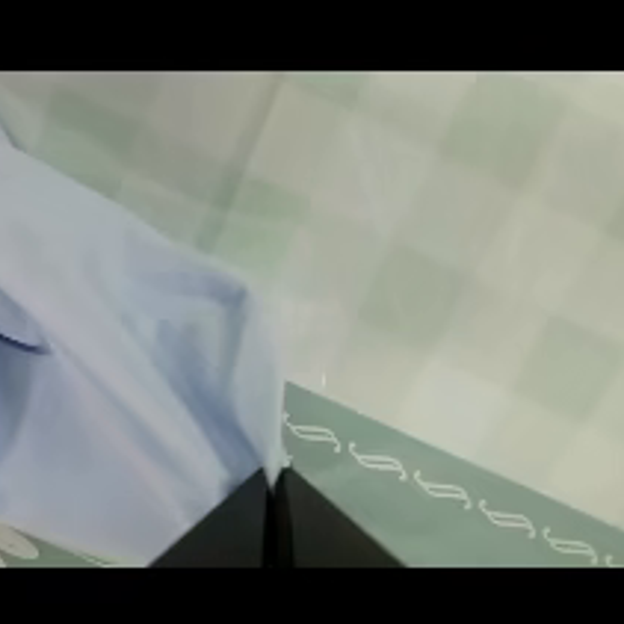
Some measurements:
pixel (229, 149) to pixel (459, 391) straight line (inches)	6
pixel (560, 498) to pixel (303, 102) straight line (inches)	9
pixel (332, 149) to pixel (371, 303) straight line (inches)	3
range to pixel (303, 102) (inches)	12
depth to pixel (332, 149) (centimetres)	30
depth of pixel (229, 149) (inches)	12
